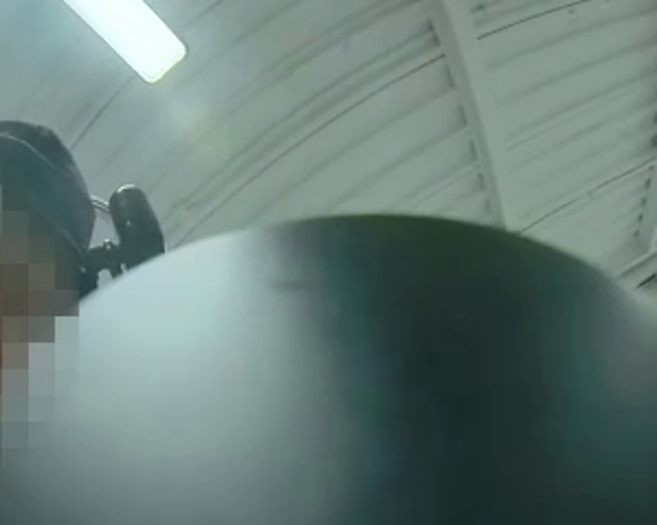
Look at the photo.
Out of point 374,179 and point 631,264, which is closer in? Point 374,179.
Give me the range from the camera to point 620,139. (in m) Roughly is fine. 1.9 metres.
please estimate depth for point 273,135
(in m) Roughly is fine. 1.6 metres.
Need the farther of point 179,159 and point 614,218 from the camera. Point 614,218.
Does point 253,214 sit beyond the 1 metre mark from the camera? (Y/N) Y.
